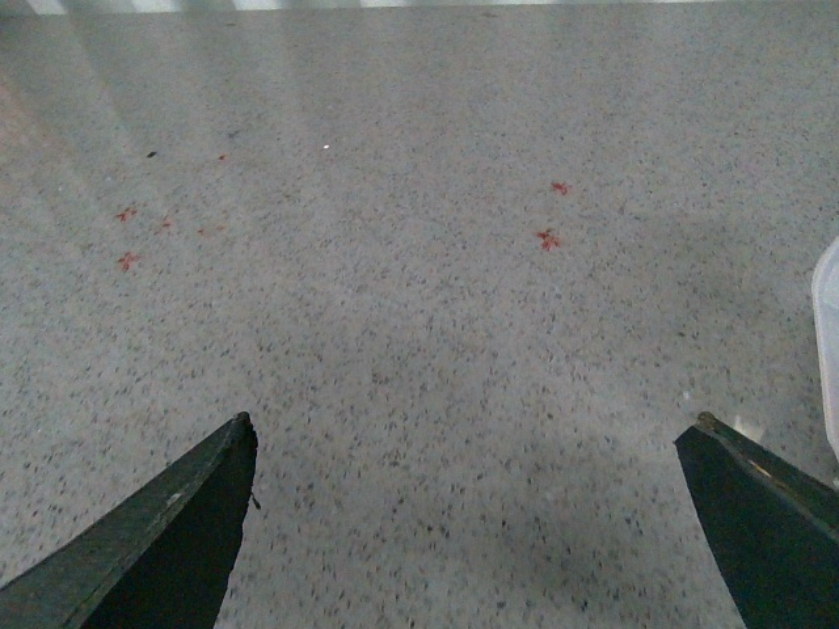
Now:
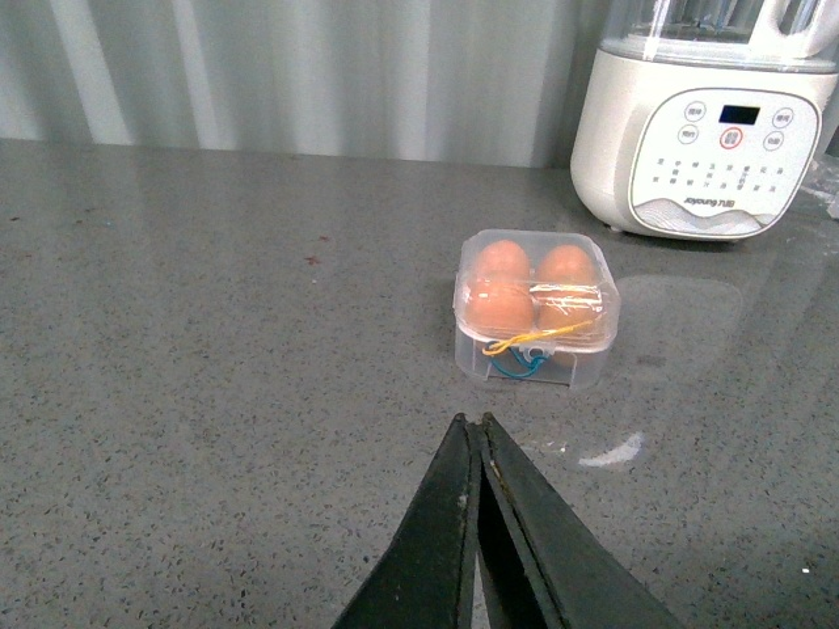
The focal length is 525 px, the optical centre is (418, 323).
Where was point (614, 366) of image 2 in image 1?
out of view
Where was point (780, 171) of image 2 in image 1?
out of view
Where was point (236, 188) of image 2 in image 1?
[416, 82]
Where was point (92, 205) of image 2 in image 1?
[236, 126]
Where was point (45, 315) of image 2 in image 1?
[182, 348]
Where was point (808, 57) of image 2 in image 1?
out of view
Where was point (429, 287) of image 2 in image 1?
[770, 311]
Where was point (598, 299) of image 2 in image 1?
out of view
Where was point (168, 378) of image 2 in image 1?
[352, 516]
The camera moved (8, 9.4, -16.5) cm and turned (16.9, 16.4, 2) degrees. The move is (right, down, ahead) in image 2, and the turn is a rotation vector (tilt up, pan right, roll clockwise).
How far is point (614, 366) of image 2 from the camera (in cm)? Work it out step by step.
Match in image 1: out of view, so can't triangulate
Depth by eye ≈ 35.1 cm
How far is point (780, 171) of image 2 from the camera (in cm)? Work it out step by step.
Match in image 1: out of view, so can't triangulate
Depth by eye ≈ 46.1 cm
